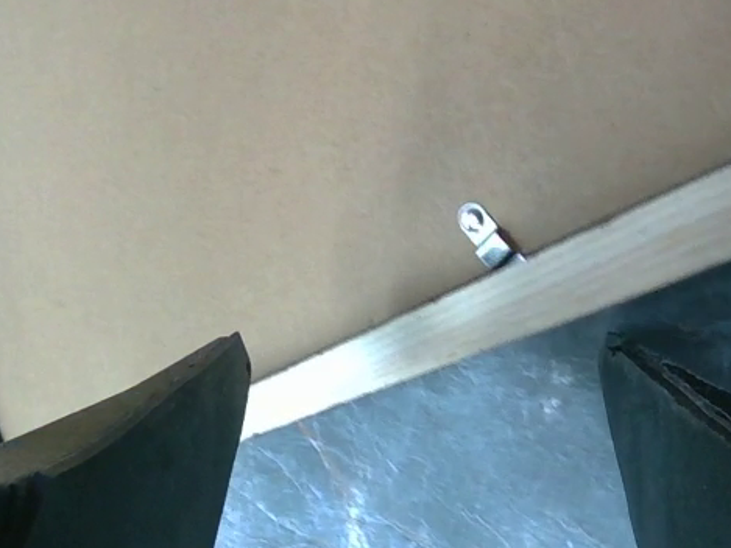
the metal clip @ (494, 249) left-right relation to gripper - Right
